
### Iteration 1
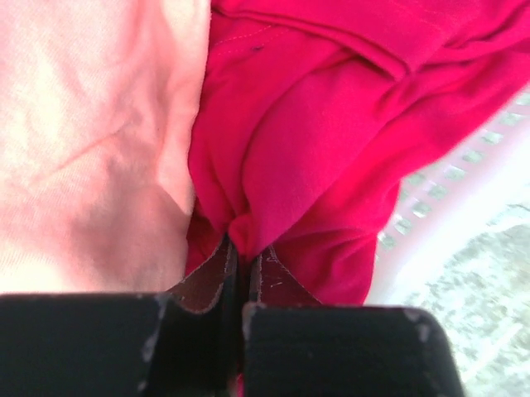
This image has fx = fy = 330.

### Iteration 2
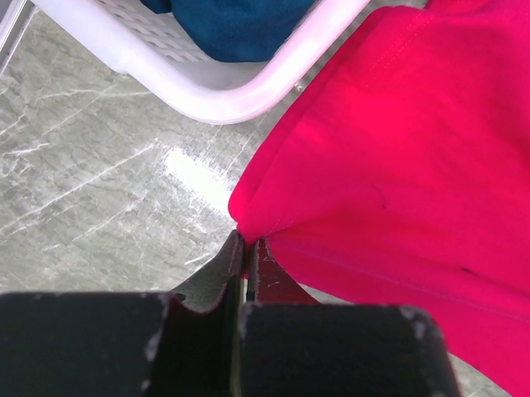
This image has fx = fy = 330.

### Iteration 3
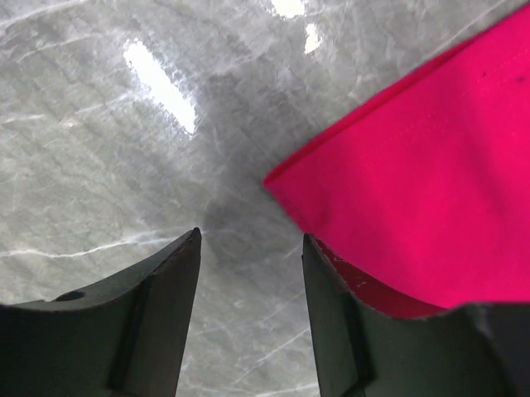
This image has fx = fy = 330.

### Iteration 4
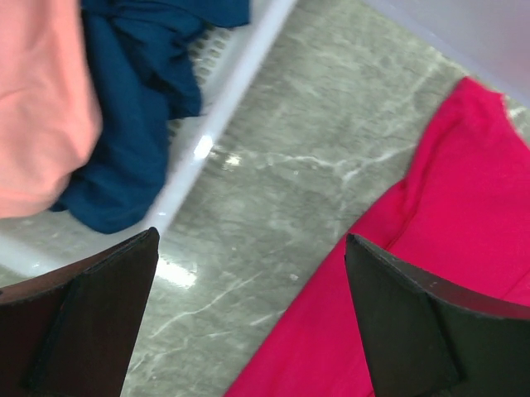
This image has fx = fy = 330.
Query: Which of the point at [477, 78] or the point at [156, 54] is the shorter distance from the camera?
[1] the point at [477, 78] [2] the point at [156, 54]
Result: [2]
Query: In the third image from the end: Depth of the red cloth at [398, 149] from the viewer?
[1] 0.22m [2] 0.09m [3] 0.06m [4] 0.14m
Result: [1]
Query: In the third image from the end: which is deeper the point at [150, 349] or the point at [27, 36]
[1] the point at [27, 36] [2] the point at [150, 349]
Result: [1]
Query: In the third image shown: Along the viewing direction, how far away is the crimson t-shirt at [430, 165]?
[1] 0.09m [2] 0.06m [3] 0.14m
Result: [3]
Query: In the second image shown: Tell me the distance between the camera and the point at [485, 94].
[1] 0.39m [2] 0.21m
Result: [2]
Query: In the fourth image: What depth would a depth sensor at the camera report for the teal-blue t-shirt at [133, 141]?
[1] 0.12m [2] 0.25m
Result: [2]
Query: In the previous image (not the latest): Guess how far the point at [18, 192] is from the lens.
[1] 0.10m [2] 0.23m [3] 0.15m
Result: [3]
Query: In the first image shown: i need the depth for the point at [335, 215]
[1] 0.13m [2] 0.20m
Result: [1]
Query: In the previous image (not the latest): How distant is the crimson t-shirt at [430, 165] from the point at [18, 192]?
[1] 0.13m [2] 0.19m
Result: [2]
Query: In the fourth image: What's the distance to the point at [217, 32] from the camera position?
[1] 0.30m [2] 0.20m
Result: [1]
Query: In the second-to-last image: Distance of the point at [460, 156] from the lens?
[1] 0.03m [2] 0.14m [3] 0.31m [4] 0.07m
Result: [2]
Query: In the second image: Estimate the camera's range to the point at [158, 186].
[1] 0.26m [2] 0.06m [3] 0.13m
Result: [1]
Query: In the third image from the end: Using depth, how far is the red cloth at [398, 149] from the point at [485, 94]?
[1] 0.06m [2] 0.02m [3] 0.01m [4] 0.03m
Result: [1]
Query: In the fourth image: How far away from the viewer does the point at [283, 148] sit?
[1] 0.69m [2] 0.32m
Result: [2]
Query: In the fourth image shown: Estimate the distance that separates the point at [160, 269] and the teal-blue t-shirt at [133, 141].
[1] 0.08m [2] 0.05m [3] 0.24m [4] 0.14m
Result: [4]
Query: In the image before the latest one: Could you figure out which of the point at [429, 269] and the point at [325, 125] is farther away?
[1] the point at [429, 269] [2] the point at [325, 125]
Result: [1]
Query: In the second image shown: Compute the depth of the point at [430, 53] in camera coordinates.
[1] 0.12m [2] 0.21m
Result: [2]
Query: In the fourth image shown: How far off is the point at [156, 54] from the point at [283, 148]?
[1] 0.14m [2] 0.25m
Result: [1]
